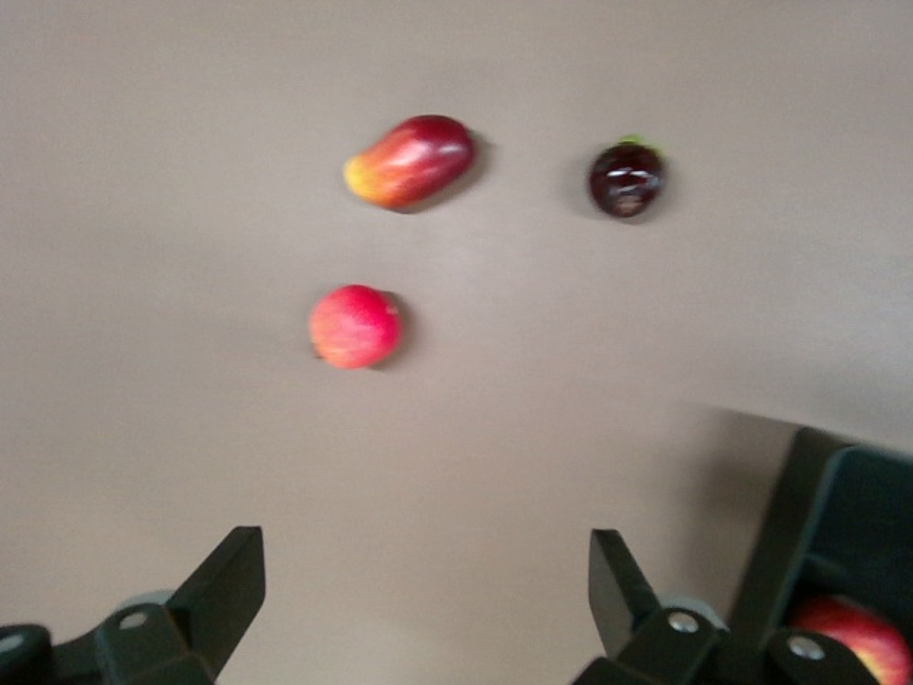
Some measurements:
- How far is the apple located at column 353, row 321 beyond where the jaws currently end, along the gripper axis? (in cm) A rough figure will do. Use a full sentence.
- For the fingertips to be even with the apple located at column 353, row 321, the arm must advance 32 centimeters.
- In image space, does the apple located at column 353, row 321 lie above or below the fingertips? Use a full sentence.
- In the photo, the apple located at column 353, row 321 is above the fingertips.
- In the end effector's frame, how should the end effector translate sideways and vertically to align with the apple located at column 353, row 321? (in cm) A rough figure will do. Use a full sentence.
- To center the apple located at column 353, row 321 on the tool axis, the gripper moves 8 centimeters left and 6 centimeters up.
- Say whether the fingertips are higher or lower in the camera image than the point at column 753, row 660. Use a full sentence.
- In the camera image, the fingertips appear higher than the point at column 753, row 660.
